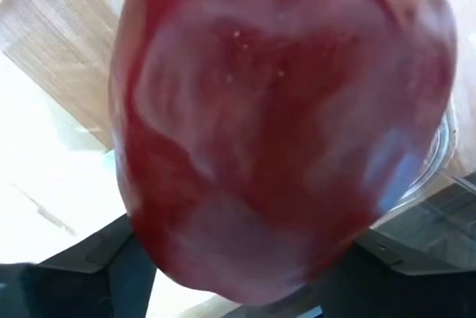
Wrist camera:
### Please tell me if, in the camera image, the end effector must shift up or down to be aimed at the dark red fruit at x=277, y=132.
Shift up.

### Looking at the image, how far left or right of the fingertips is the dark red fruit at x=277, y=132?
0.006 meters to the right to line up with the dark red fruit at x=277, y=132.

